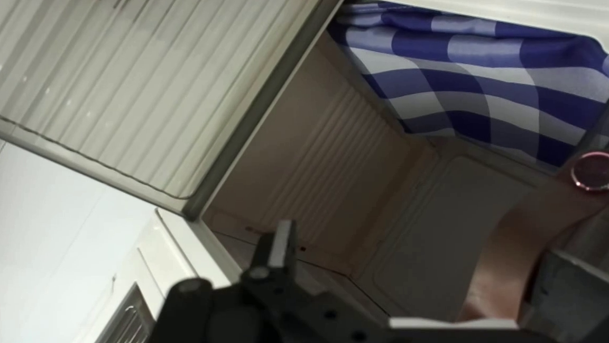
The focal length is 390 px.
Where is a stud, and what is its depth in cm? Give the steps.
Pixel: (597, 172)
Endpoints: (597, 151), (597, 193)
Span in pixels = 193 − 151 = 42 px
True span ≈ 1.6 cm
Distance from the camera = focal length × true span ÷ span in pixels = 390 × 1.6 ÷ 42 = 14.9 cm
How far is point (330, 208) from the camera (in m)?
0.433
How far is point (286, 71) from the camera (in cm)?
27.3
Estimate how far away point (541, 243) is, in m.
0.138
